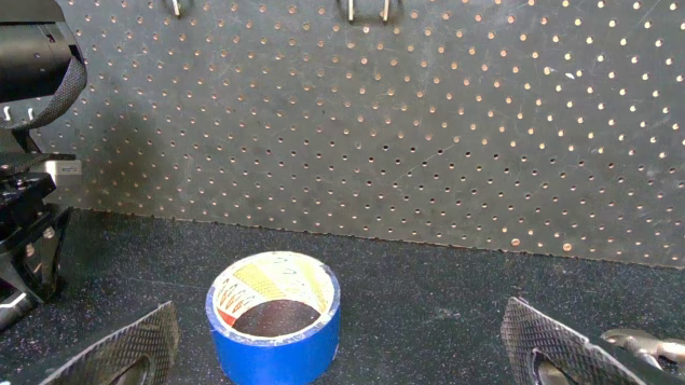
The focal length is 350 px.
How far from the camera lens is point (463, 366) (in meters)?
0.244

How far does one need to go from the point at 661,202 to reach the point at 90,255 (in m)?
0.537

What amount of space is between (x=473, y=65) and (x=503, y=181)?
112 millimetres

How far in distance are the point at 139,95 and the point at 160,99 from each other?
0.022 meters

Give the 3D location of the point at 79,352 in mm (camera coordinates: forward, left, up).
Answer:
(65, 49, -30)

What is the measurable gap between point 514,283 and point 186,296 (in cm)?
28.8

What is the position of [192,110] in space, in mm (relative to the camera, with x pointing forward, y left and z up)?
(355, 151, 82)

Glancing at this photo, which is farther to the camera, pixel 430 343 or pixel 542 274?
pixel 542 274

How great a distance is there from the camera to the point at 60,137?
1.274ft

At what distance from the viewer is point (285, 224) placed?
389 millimetres

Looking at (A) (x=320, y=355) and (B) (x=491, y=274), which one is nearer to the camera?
(A) (x=320, y=355)

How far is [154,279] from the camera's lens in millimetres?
311

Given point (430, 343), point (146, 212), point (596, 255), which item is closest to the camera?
point (430, 343)

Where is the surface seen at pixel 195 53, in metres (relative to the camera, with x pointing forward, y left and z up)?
(0.331, 0.138, 0.131)

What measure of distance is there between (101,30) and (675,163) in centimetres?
53.4

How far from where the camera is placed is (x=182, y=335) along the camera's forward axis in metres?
0.262

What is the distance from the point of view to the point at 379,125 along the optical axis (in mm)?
329

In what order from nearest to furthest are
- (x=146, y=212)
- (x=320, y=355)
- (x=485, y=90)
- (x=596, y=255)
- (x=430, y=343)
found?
(x=320, y=355) → (x=430, y=343) → (x=485, y=90) → (x=596, y=255) → (x=146, y=212)

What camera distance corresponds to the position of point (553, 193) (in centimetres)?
33.0

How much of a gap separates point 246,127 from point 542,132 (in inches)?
10.79

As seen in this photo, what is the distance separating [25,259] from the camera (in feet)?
0.868

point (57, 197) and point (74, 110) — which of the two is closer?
point (74, 110)

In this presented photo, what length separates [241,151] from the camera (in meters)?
0.364
